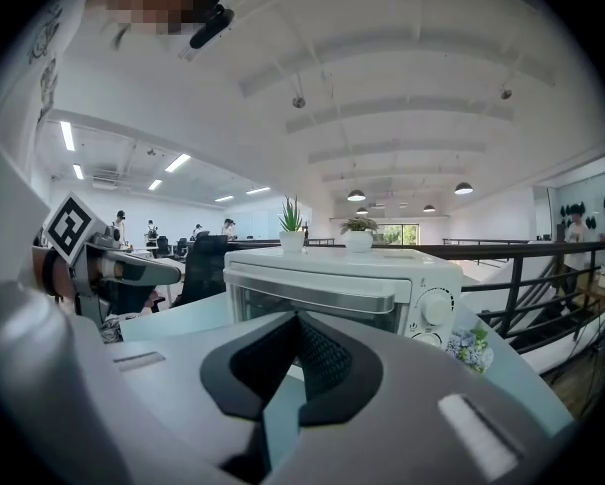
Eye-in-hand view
Prompt: At what distance from the camera does the toaster oven near (x=349, y=276) appear, in meters? Just the number.
Response: 0.2

Prompt: distance from camera to pixel (x=344, y=164), in meters? Just the number.
Response: 4.2

Prompt: Along the viewing direction, how far away is pixel (x=385, y=153), in meters? Just the number.
Response: 3.5

Prompt: distance camera pixel (x=294, y=146)
Answer in meters. Just the number.
Response: 3.6

Prompt: If you measured from the camera, would pixel (x=303, y=255) or pixel (x=315, y=133) be closer?
Response: pixel (x=303, y=255)

Prompt: Pick the nearer of pixel (x=396, y=262) and pixel (x=359, y=171).
Response: pixel (x=396, y=262)

